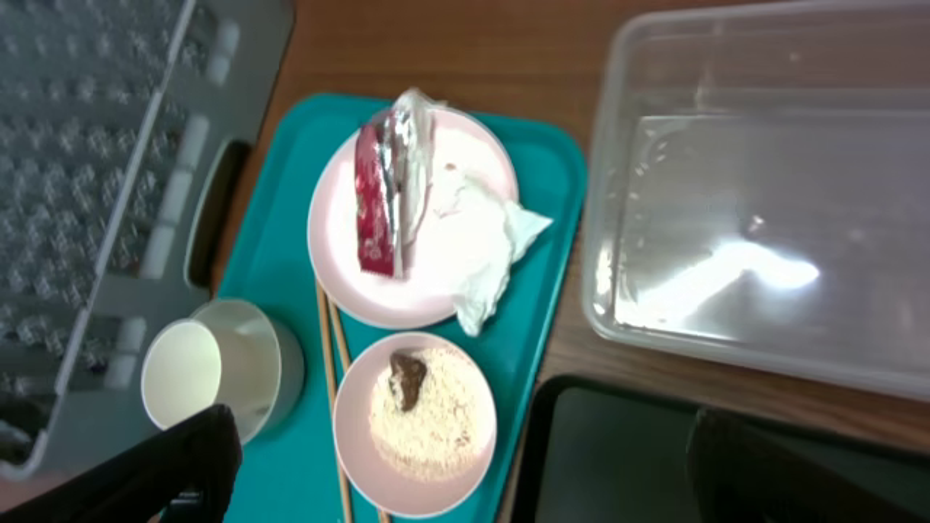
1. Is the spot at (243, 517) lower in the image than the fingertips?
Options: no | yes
yes
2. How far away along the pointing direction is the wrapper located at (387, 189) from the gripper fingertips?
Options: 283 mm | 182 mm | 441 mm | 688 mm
283 mm
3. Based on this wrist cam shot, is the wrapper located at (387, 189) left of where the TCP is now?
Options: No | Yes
Yes
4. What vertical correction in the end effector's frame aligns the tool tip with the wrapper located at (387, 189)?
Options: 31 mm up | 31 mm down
31 mm down
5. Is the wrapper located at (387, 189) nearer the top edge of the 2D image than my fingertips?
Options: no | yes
yes
